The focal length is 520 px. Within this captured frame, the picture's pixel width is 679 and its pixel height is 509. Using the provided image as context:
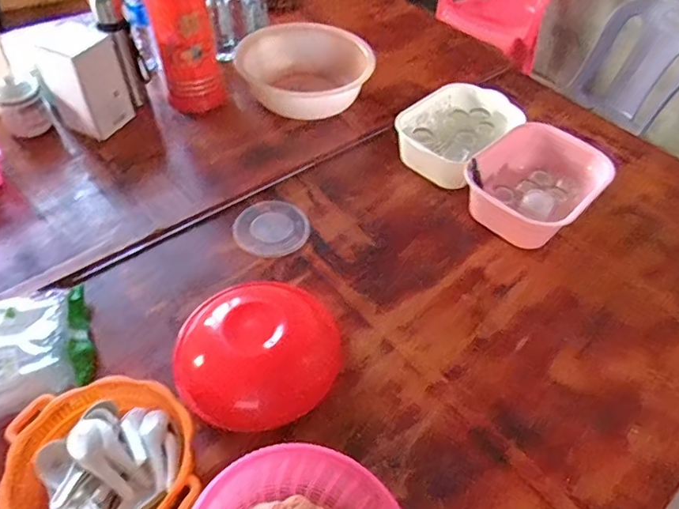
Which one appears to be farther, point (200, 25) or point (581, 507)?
point (200, 25)

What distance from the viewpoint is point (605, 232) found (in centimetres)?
111.8

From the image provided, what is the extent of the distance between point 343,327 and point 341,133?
55.7 centimetres

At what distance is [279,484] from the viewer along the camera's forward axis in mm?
417

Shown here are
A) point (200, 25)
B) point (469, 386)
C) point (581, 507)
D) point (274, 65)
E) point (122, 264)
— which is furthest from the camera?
point (274, 65)

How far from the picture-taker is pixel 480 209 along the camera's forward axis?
1.02m

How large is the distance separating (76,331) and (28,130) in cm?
57.0

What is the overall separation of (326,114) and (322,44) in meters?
0.27

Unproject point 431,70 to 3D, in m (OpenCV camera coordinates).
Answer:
(0.266, -0.532, 1.476)

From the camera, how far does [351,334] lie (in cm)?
86.4

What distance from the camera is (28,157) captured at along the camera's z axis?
113.8cm

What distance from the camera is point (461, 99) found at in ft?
3.90

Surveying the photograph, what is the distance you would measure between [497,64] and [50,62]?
1.02 meters

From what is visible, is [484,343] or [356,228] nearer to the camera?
[484,343]

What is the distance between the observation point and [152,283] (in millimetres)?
953

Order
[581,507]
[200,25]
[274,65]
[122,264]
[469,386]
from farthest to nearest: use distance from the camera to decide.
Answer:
[274,65] > [200,25] > [122,264] > [469,386] > [581,507]

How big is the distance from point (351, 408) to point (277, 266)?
0.32m

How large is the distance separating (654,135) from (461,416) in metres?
1.88

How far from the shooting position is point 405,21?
145.5 cm

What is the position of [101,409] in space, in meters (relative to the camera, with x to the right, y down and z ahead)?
(-0.321, 0.210, 0.723)

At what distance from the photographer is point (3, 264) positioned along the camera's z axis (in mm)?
935

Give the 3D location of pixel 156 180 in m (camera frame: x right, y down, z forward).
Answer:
(-0.387, -0.157, 1.121)

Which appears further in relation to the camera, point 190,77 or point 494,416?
point 190,77
